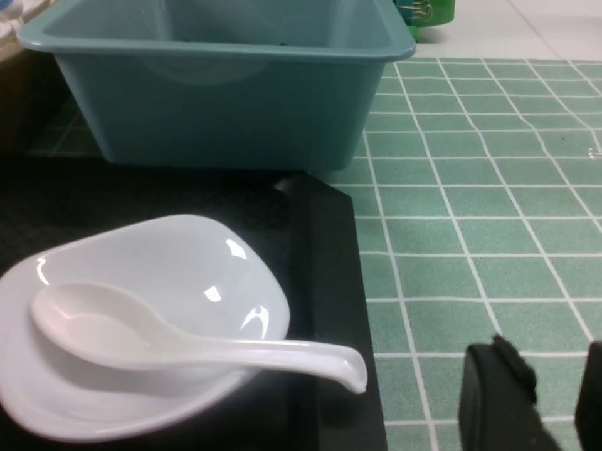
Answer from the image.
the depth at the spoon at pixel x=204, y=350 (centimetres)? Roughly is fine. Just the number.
24
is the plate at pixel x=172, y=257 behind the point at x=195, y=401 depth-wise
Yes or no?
Yes
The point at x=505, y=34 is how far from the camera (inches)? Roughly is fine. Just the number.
27
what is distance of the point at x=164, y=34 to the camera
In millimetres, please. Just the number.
564
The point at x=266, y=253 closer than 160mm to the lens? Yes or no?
No
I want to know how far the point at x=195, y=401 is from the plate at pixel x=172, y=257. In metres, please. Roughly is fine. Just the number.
0.10
